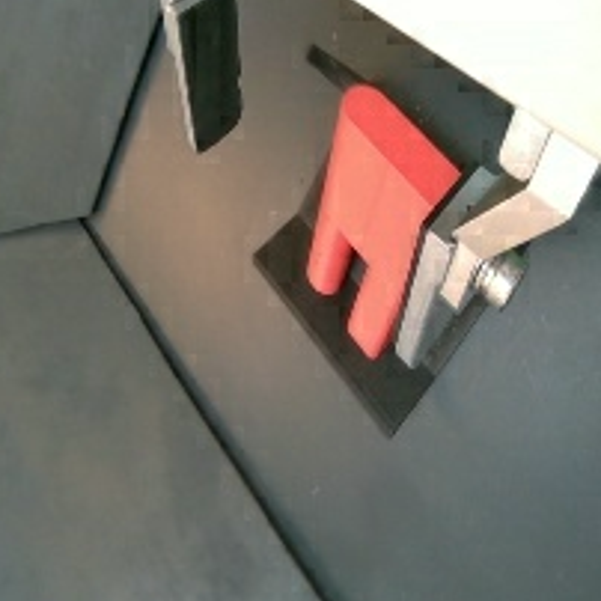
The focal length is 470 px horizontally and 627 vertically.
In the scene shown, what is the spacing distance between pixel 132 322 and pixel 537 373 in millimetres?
308

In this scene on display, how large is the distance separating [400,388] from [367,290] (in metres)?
0.05

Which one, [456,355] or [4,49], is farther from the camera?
[4,49]

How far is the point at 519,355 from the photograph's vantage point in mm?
261

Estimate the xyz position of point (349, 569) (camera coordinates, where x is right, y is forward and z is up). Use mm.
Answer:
(34, 326, -142)

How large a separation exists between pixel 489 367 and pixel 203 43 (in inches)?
8.15

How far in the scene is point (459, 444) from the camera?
281 mm

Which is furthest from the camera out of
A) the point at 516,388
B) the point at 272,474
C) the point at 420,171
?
the point at 272,474

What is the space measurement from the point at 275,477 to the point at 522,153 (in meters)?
0.29

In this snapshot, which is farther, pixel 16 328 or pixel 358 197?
pixel 16 328

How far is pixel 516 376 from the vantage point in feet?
0.86

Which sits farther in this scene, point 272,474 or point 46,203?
point 46,203

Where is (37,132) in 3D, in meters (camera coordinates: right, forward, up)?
(-0.223, 0.383, 0.107)

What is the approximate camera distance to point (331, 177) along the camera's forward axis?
0.772 ft

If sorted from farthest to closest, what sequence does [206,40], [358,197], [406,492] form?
[406,492], [358,197], [206,40]

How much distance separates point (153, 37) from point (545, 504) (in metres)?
0.37

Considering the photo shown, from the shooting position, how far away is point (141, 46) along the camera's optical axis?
0.36m

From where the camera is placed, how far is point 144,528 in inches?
13.32

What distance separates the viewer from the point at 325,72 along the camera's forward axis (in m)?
0.23

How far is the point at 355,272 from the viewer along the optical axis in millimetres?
296

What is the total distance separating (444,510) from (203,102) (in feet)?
0.77

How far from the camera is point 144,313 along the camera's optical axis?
1.328ft

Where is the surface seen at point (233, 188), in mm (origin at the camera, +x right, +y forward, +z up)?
(-50, 345, 62)
